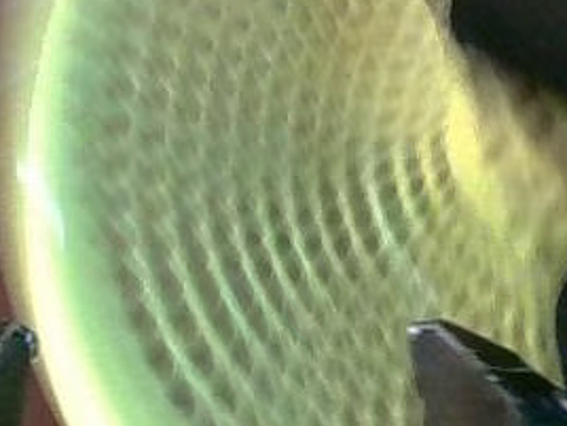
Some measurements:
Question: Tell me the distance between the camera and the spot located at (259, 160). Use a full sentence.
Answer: The estimated depth of the spot located at (259, 160) from the camera is 23.8 centimetres.

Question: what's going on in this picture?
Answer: it's a blurry close-up of a pale green and yellowish mesh-like surface with a bright curved edge on the left, and dark gripper tips poking in near the bottom.

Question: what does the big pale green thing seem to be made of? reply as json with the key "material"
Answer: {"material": "mesh-like fabric or net"}

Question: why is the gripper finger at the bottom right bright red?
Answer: it isn't red, it's dark, nearly black.

